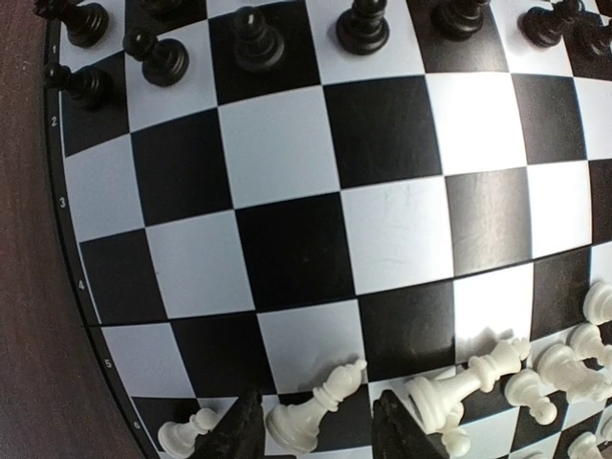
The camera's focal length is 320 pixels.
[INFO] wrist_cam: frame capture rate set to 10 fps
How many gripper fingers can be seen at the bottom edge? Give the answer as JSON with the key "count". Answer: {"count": 2}
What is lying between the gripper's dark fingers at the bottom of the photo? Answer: A toppled white chess piece
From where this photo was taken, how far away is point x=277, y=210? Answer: 3.7in.
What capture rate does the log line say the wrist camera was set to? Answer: 10 fps
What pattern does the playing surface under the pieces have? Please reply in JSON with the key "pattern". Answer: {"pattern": "black and white checkered"}
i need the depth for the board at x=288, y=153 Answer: 3.5in.
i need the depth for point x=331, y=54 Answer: 3.3in.
